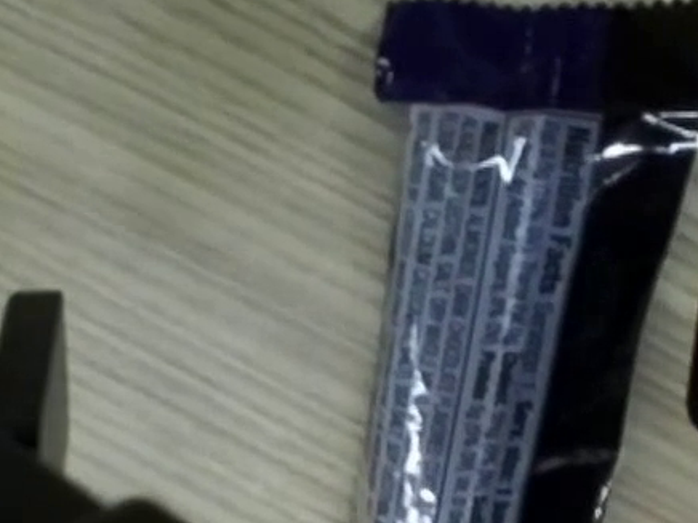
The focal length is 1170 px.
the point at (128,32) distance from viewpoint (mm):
175
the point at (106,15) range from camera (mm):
174
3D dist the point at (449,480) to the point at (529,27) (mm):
67
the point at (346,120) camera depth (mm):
181
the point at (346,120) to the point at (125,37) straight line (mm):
36
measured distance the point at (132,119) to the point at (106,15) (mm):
17
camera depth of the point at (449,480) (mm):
179
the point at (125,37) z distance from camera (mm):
175
